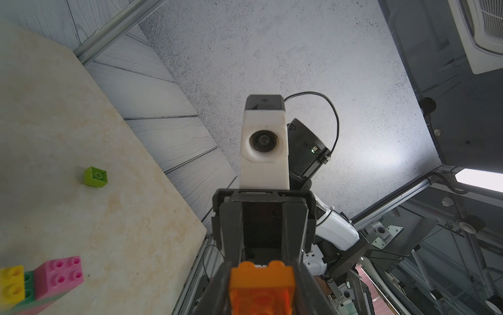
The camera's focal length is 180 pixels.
the orange oblong brick separation from fingertips	1.9 cm.
